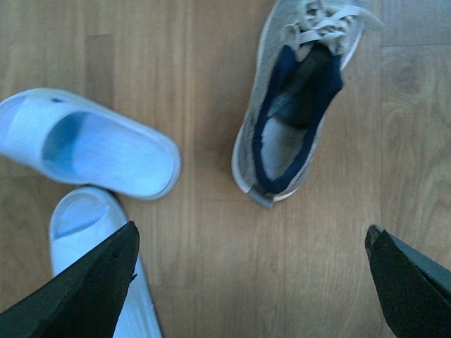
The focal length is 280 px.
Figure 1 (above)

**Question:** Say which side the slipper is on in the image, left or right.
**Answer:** Left.

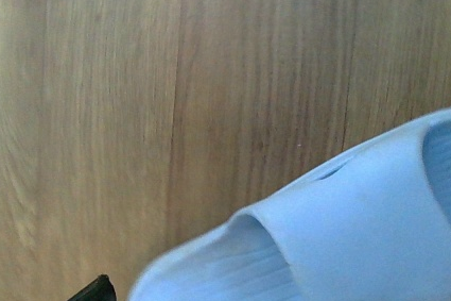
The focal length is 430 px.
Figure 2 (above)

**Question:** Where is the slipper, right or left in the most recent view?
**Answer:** Right.

